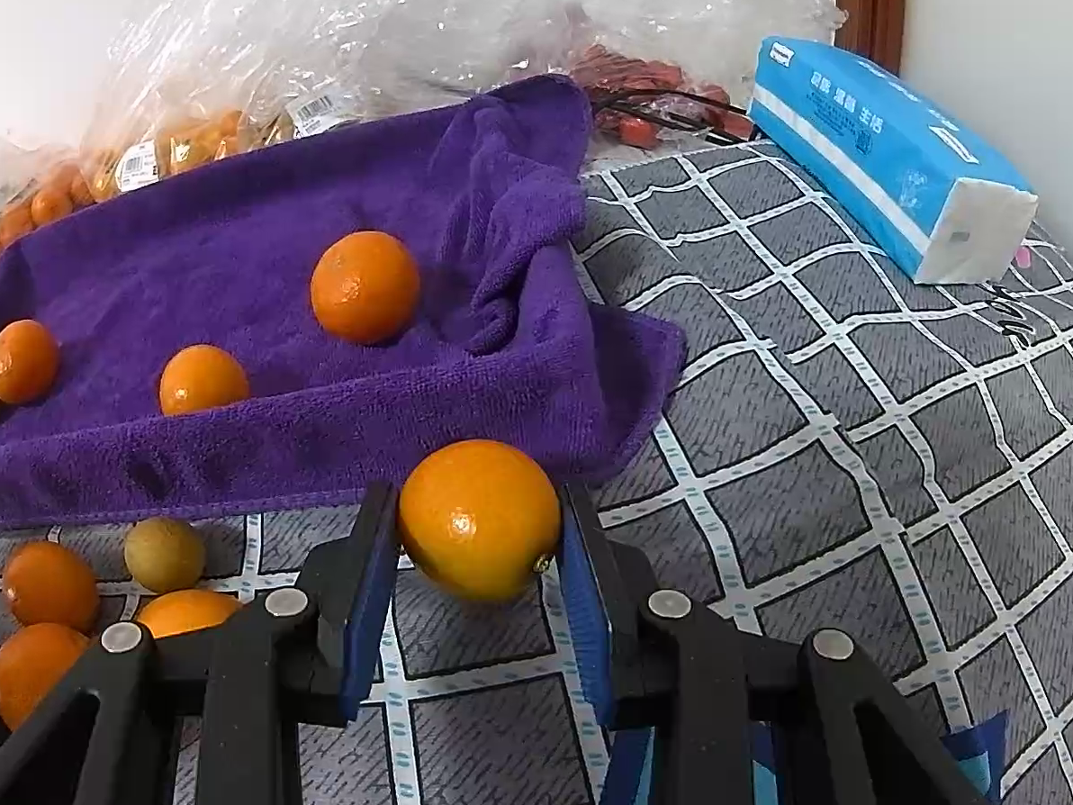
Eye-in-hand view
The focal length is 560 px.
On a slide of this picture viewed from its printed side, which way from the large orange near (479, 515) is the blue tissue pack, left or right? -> right
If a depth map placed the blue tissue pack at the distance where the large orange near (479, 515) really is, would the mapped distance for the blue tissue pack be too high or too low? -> too low
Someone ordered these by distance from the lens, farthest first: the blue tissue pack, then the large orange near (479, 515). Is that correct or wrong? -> correct
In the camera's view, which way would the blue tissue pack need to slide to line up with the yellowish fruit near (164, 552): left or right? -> left
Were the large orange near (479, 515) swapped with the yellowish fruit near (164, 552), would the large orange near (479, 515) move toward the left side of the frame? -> yes
